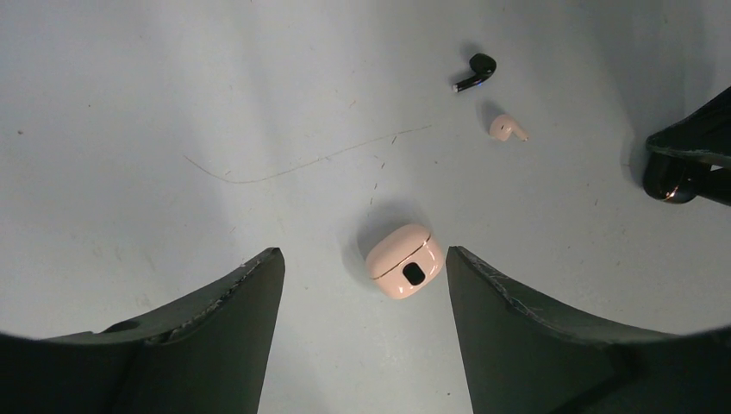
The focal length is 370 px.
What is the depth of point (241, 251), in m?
0.259
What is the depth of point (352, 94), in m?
0.247
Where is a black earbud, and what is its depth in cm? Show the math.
Location: (483, 65)
Opposite edges: (467, 88), (488, 56)
Size in pixels = √((488 - 467)² + (88 - 56)²) = 38 px
Actual size ≈ 2.5 cm
Depth = focal length · actual size / size in pixels = 370 · 2.5 / 38 = 24.3 cm
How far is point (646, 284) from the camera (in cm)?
32.6
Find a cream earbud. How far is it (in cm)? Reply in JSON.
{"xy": [503, 127], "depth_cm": 26.1}
